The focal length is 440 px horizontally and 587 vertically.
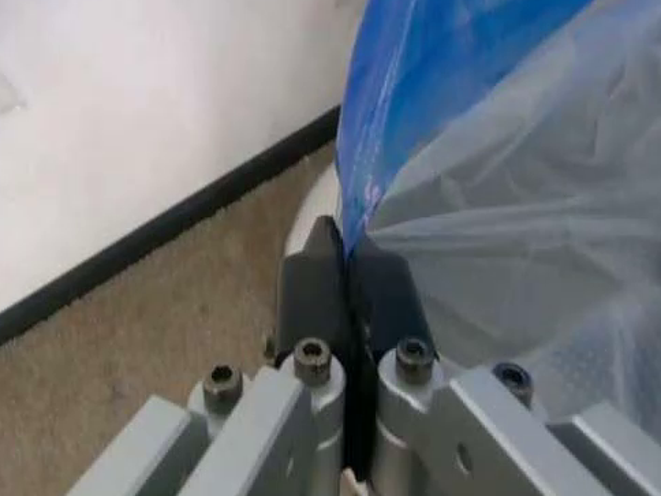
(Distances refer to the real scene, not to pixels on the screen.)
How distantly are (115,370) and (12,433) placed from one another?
134 millimetres

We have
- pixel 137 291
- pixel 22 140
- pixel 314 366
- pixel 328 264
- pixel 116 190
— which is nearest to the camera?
pixel 314 366

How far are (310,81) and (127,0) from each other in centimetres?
24.3

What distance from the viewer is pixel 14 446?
515mm

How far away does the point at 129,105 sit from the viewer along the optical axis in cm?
38.8

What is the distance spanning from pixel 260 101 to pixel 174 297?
227 mm

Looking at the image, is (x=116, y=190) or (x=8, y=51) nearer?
(x=8, y=51)

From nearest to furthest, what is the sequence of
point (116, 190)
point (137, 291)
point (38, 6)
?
point (38, 6) → point (116, 190) → point (137, 291)

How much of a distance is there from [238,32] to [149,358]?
1.083 ft

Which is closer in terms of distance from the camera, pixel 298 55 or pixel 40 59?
pixel 40 59

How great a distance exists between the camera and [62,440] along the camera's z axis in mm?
520

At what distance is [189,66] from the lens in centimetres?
39.8

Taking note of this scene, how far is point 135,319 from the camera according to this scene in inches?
22.14

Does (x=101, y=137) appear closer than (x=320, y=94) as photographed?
Yes

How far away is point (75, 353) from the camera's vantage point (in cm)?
54.6

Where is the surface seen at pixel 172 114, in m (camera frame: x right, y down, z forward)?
(-0.157, -0.100, 0.429)

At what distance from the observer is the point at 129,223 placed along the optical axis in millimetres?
522

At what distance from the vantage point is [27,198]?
399mm

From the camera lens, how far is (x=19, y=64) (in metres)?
0.302

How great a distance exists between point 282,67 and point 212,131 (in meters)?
0.094

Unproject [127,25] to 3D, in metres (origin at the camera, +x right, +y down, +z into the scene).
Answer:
(-0.157, -0.130, 0.330)

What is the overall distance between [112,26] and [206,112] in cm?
14.1

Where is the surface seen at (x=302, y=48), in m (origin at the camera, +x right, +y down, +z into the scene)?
(-0.030, -0.160, 0.470)
